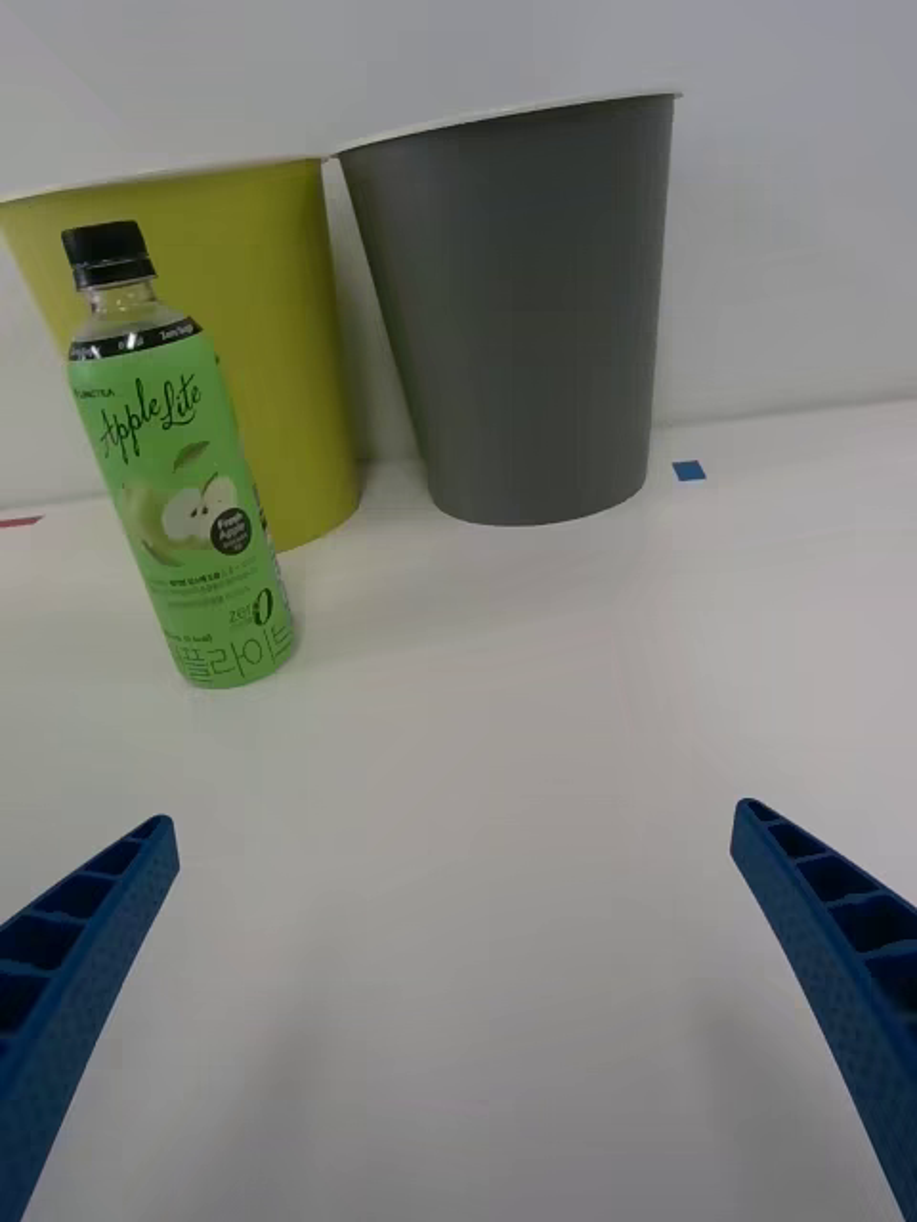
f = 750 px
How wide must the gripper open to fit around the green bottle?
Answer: 2.3 in.
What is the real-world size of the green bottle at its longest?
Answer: 8.1 in.
